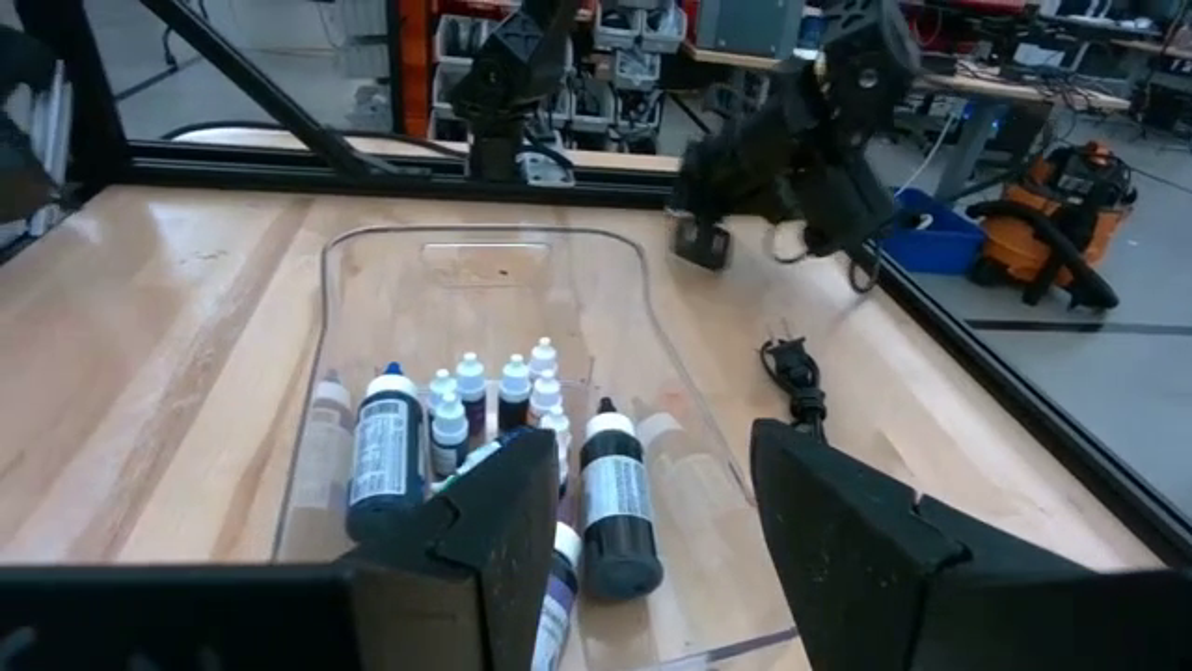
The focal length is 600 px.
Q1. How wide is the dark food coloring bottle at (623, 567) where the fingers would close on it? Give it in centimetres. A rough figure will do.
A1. 3 centimetres

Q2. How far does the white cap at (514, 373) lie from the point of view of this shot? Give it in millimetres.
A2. 326 millimetres

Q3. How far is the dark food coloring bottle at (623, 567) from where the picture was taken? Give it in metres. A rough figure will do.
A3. 0.25 metres

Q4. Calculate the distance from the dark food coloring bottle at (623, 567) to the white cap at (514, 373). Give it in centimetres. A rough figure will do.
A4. 12 centimetres

